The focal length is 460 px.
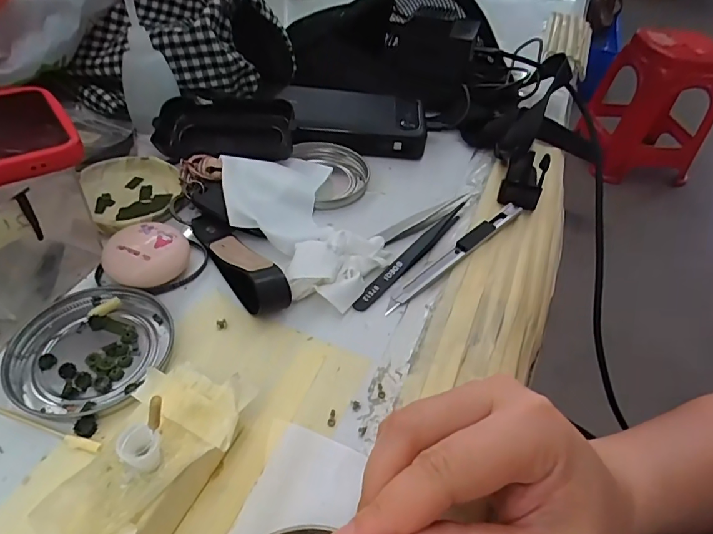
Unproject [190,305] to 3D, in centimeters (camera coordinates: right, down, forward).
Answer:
(-9.9, 2.3, 27.4)

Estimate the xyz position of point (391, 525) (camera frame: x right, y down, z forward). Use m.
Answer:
(0.011, 0.081, 0.143)

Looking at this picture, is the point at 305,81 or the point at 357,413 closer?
the point at 357,413

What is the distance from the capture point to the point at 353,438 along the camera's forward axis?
22.7cm

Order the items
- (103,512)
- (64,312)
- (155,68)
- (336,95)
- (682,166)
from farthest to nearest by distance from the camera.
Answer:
(682,166) > (336,95) > (155,68) > (64,312) > (103,512)

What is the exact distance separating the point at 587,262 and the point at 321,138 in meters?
1.598

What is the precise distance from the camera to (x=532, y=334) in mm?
285

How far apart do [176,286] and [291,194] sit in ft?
0.348

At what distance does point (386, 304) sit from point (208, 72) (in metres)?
0.263

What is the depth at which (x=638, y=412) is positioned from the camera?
1.563 m

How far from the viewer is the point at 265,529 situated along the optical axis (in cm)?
19.3

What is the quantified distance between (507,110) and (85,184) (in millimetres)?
367

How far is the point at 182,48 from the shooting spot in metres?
0.380

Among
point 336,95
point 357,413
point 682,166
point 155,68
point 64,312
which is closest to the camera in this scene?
point 357,413

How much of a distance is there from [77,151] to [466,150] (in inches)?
12.34

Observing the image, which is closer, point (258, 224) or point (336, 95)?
point (258, 224)

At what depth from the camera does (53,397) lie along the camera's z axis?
0.747ft

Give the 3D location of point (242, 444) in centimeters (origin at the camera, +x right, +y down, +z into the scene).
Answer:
(-5.5, 8.5, 22.1)

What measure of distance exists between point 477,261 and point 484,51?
1.009 ft

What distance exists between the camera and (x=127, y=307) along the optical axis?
270mm

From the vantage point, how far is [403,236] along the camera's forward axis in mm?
327

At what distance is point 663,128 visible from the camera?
198.6 centimetres

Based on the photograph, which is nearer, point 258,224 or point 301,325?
point 301,325
